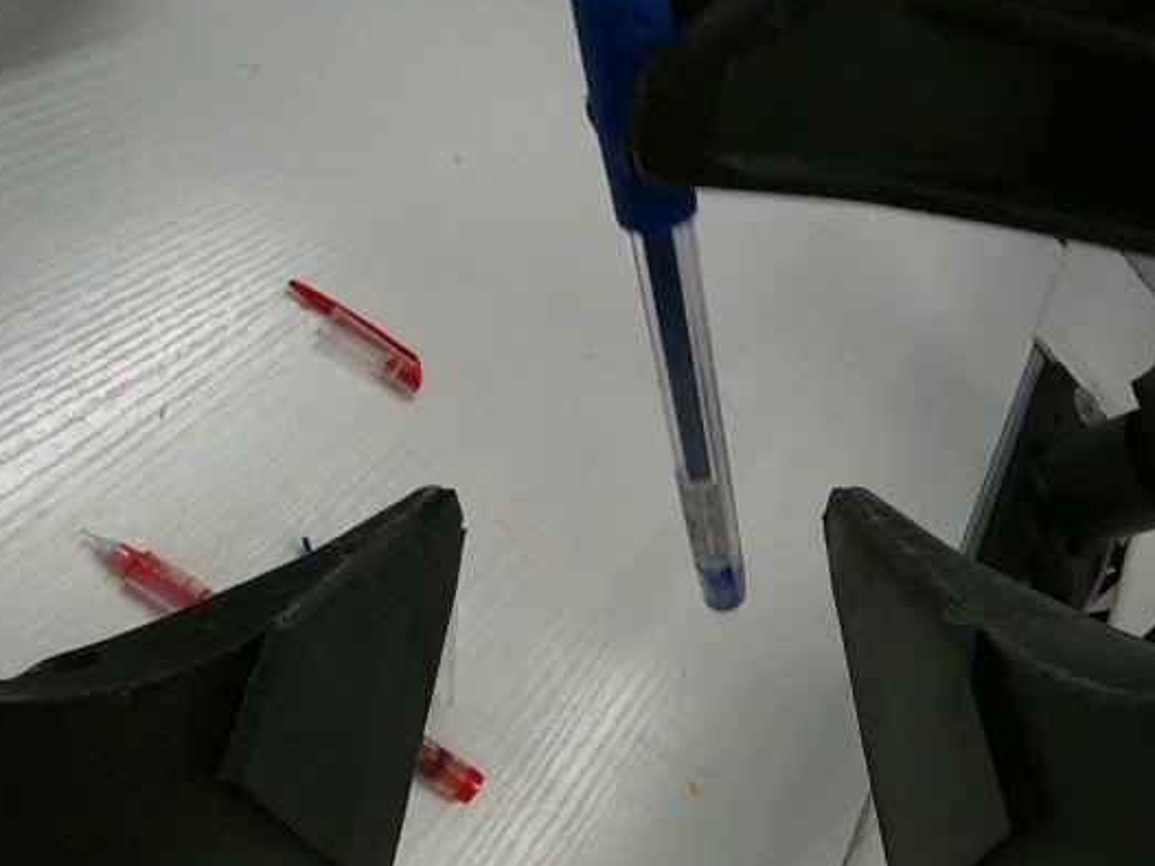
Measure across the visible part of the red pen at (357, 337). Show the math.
Physical size ≈ 4.5 cm
Edge pixels: (301, 299), (421, 380)
Size in pixels = sqrt((421 - 301)^2 + (380 - 299)^2) = 145 px
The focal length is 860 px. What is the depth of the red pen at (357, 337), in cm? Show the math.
Distance from the camera = focal length * physical size / size in pixels = 860 * 4.5 / 145 = 26.7 cm
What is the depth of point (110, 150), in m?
0.254
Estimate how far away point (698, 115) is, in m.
0.095
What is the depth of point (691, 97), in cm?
9.3
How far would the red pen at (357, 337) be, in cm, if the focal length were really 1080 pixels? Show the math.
Distance from the camera = focal length * physical size / size in pixels = 1080 * 4.5 / 145 = 33.5 cm
